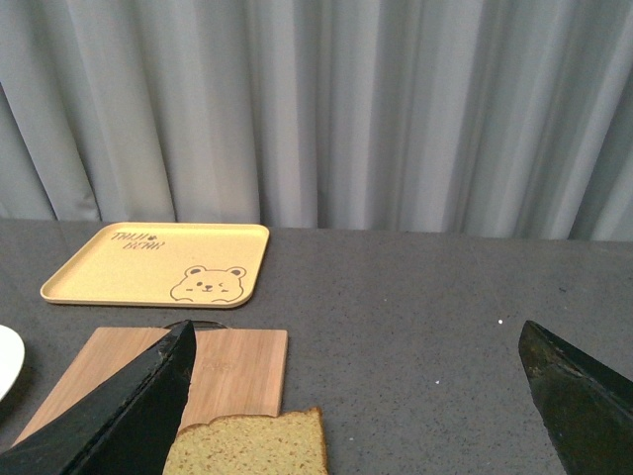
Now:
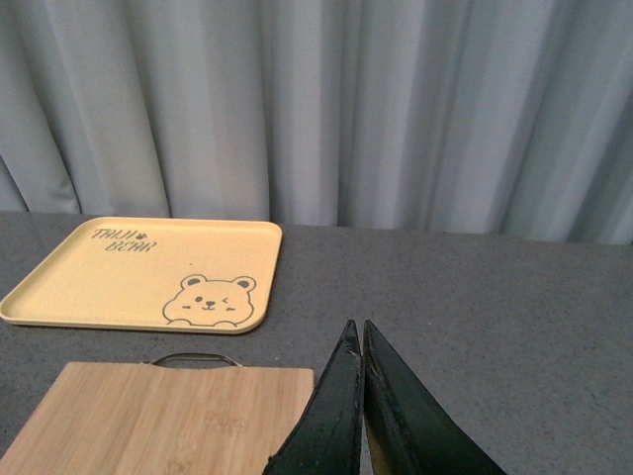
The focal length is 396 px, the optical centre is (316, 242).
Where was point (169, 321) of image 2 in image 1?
[175, 299]
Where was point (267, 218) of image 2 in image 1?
[258, 221]
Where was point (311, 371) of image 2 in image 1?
[285, 332]
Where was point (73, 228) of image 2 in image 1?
[95, 232]
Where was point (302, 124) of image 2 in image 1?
[284, 142]
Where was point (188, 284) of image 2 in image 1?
[191, 273]
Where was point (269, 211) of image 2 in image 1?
[260, 215]
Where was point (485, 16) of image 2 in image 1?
[427, 54]
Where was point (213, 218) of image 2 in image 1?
[212, 222]
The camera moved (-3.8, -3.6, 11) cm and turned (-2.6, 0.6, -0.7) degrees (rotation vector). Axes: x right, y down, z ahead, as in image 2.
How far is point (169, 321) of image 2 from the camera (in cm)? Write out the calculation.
Match in image 1: (175, 299)
Lens distortion: small
Without the rotation = (175, 299) rotated by (2.6, -0.6, 0.7) degrees = (171, 279)
Parallax in y = 279 - 321 = -42 px
Pixels from centre = 279 - 242 = 37 px
Depth = (focal length · move down - pixels from centre · move ahead) / parallax = (396 · (-3.6) - 37 · 11) / (-42) = (-1425.6 - 407) / (-42) = -1832.6 / (-42) = 43.6 cm
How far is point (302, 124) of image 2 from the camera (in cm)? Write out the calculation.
Match in image 1: (284, 142)
Lens distortion: small
Without the rotation = (284, 142) rotated by (2.6, -0.6, 0.7) degrees = (281, 122)
Parallax in x = 281 - 302 = -21 px
Pixels from centre = 281 - 316 = -35 px
Depth = (focal length · move right - pixels from centre · move ahead) / parallax = (396 · (-3.8) - (-35) · 11) / (-21) = (-1504.8 - (-385)) / (-21) = -1119.8 / (-21) = 53.3 cm
